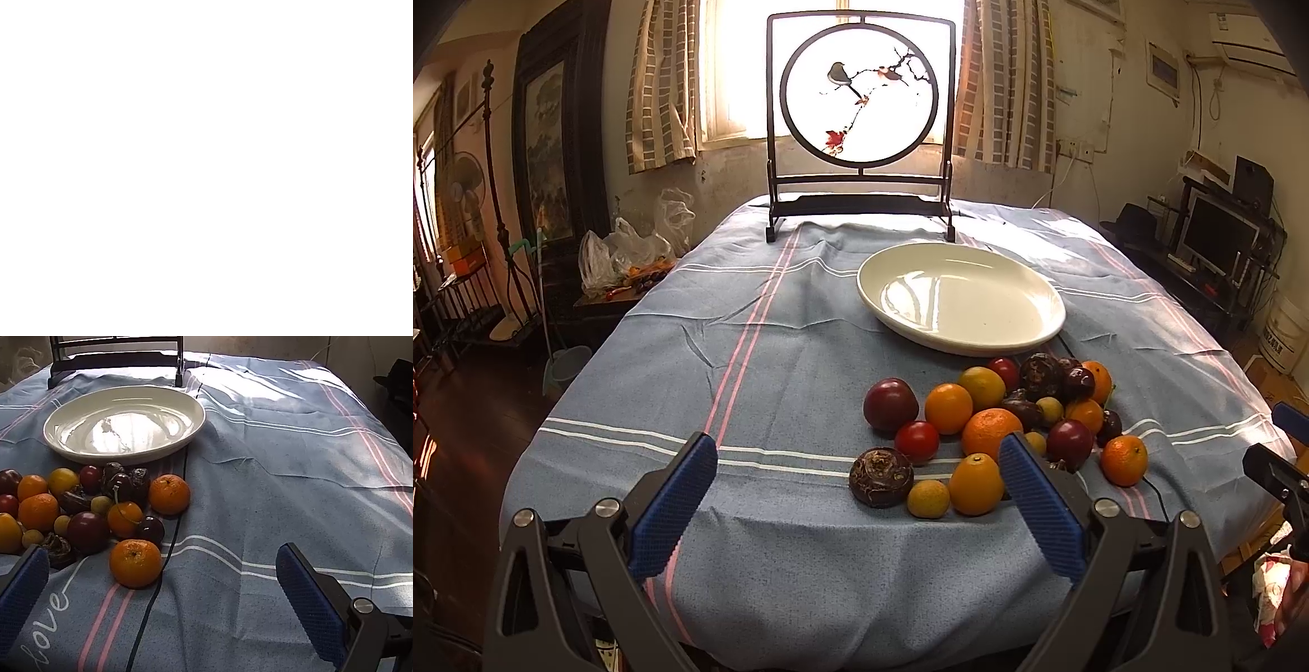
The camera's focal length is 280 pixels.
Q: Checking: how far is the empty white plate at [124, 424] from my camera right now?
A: Roughly 440 millimeters from the viewpoint.
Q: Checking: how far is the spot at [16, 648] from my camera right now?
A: Roughly 162 millimeters from the viewpoint.
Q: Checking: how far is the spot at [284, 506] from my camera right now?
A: Roughly 304 millimeters from the viewpoint.
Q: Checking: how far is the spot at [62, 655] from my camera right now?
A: Roughly 165 millimeters from the viewpoint.
